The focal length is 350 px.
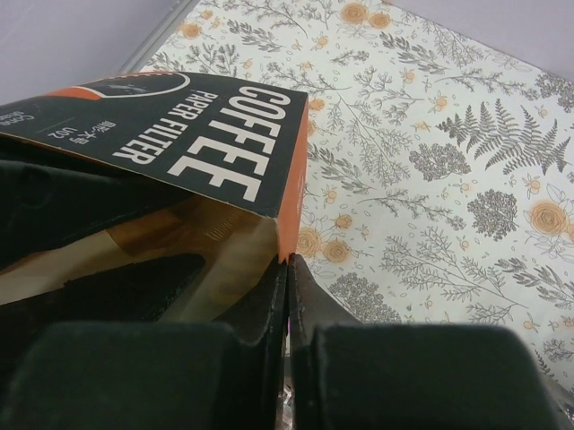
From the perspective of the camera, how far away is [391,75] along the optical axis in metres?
0.487

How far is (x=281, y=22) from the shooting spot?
1.765ft

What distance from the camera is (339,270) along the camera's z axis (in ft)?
1.405

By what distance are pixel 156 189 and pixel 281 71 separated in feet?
1.474

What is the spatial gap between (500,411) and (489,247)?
1.441 ft

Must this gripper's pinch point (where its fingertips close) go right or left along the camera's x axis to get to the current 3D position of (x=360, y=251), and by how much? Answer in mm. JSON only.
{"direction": "right", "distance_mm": 88}

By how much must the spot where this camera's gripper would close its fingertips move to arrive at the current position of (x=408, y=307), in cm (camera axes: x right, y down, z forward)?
(13.9, 8.4, 25.7)

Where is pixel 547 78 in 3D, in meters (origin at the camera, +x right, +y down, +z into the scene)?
(0.336, -0.184, 0.454)

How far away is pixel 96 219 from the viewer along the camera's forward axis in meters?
0.096

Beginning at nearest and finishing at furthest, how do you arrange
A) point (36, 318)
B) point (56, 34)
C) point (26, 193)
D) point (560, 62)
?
1. point (26, 193)
2. point (36, 318)
3. point (560, 62)
4. point (56, 34)

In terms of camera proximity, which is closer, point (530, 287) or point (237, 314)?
point (237, 314)

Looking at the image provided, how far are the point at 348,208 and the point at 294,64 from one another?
23.5 cm

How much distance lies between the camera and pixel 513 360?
31mm

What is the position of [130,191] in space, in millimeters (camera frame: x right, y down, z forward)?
(-48, -8, 106)

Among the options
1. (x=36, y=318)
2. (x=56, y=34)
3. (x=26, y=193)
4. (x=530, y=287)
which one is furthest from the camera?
(x=56, y=34)

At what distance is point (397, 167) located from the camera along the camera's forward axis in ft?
1.482

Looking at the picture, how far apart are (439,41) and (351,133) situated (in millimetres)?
188

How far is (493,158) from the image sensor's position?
0.437 metres

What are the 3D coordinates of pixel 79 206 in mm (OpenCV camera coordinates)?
(-54, -3, 89)

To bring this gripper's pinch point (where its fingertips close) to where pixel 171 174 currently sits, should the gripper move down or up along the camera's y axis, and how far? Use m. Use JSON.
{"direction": "up", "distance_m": 0.034}

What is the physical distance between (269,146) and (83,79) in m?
0.574

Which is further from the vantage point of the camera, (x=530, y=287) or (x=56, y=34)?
(x=56, y=34)

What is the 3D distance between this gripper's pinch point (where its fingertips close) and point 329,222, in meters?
0.301

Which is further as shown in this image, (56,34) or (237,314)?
(56,34)

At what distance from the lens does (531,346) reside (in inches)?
14.87

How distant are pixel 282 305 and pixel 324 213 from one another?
362 mm

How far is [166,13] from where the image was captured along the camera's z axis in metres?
0.612
